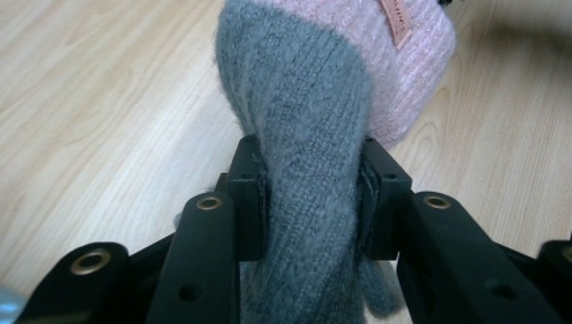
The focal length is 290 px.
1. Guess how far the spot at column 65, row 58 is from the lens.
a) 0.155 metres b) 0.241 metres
b
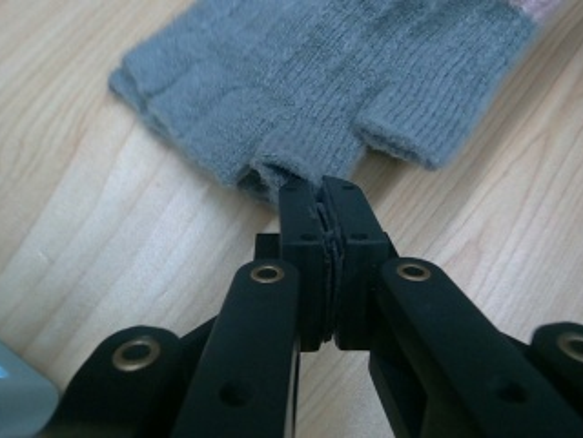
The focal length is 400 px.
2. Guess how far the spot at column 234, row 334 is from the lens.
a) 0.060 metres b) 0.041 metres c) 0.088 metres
a
